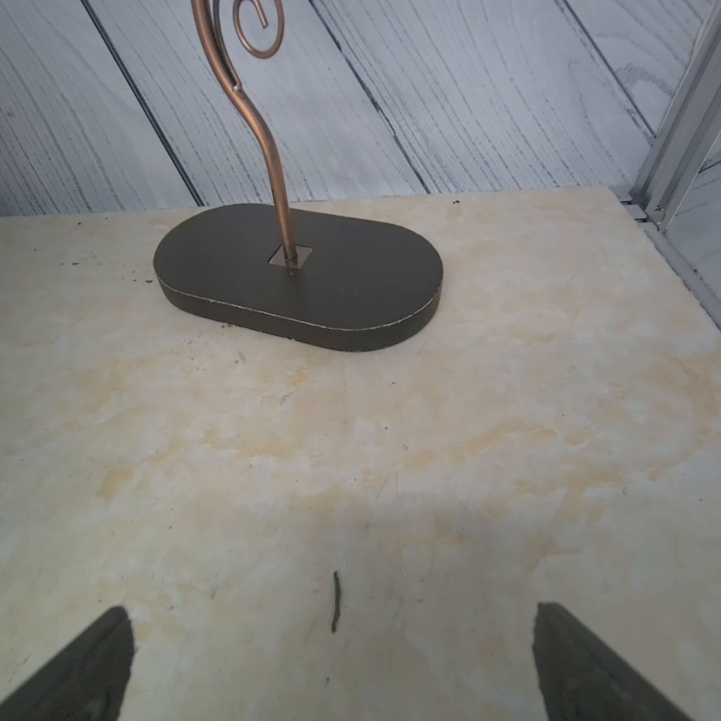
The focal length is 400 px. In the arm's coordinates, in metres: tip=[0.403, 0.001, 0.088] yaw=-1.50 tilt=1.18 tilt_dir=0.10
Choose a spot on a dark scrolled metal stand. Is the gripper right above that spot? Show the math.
Dark scrolled metal stand: at (347, 289)
Where the gripper would land: (351, 665)
Gap right in the image ~ 0.002 m
Gap up in the image ~ 0.183 m
Image right, in the arm's axes = (cos(yaw), sin(yaw)) = (cos(-1.50), sin(-1.50)) = (0.071, -0.997)
Image up, in the arm's axes = (-sin(yaw), cos(yaw)) = (0.997, 0.071)
Move = gap right * image right + gap up * image up = 0.002 * (0.071, -0.997) + 0.183 * (0.997, 0.071) = (0.183, 0.011) m
New position = tip + move = (0.403, 0.001) + (0.183, 0.011) = (0.586, 0.012) m
Length of the move = sqrt(0.183**2 + 0.011**2) = 0.183 m
Lined up (within 0.02 m)? 0.183 >= 0.02, so no
